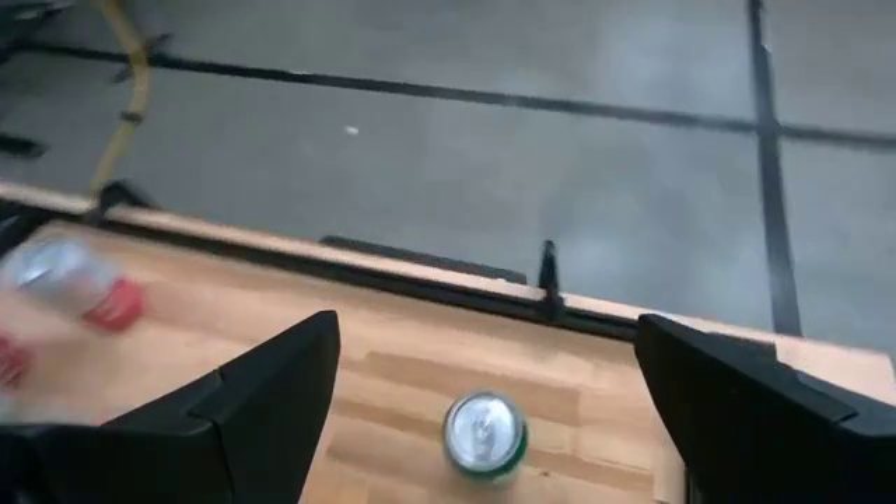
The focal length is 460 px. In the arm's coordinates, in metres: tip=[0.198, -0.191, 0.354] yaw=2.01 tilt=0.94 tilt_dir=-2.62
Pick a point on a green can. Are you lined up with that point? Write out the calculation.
Green can: pixel (485, 430)
Going straight down, the gripper lands at: (515, 470)
Offset right in the image ≈ -0.020 m
Offset up in the image ≈ 0.026 m
Image right, in the arm's axes = (cos(yaw), sin(yaw)) = (cos(2.01), sin(2.01)) = (-0.425, 0.905)
Image up, in the arm's axes = (-sin(yaw), cos(yaw)) = (-0.905, -0.425)
Move = offset right × image right + offset up × image up = -0.020 × (-0.425, 0.905) + 0.026 × (-0.905, -0.425) = (-0.015, -0.029) m
New position = tip + move = (0.198, -0.191) + (-0.015, -0.029) = (0.183, -0.220) m
Length of the move = √((-0.015)² + (-0.029)²) = 0.033 m
Lined up (within 0.02 m)? 0.033 ≥ 0.02, so no
